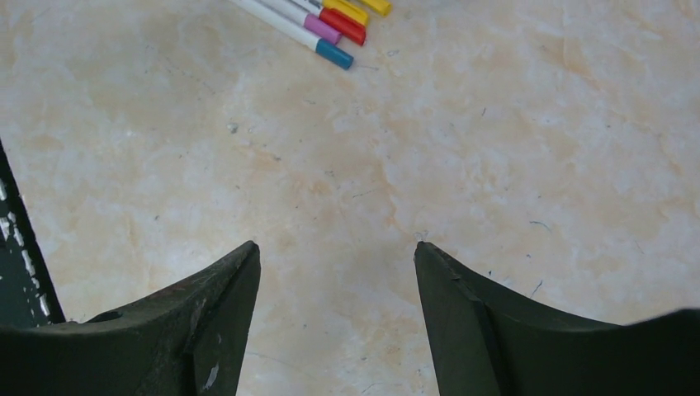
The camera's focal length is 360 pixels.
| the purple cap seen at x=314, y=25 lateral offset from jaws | 0.9 inches to the left |
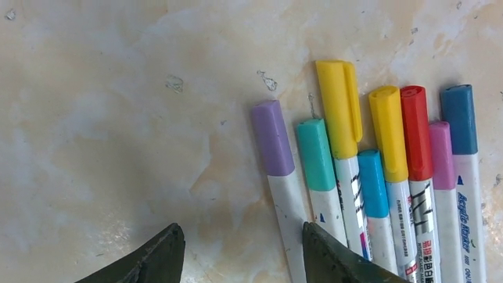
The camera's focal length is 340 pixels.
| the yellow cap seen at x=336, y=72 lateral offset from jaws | 1.5 inches to the right |
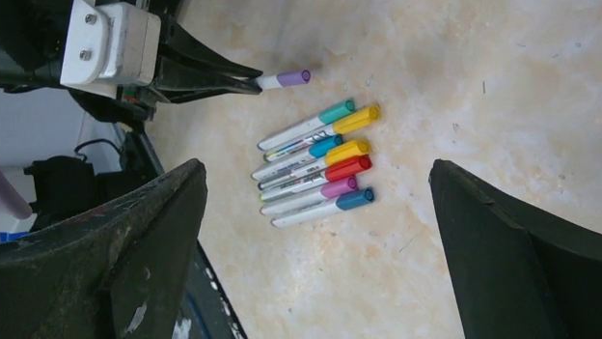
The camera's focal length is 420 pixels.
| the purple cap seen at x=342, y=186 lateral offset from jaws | 0.5 inches to the right |
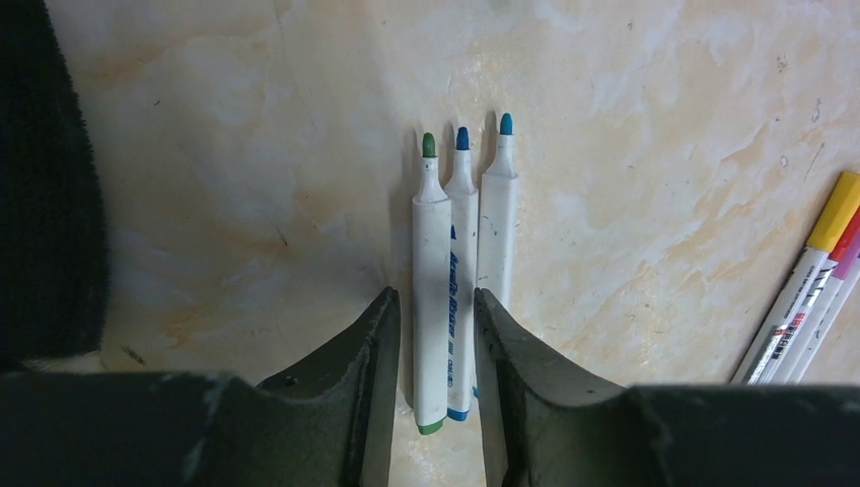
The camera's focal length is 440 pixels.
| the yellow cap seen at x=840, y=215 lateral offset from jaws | 8.0 inches to the right |
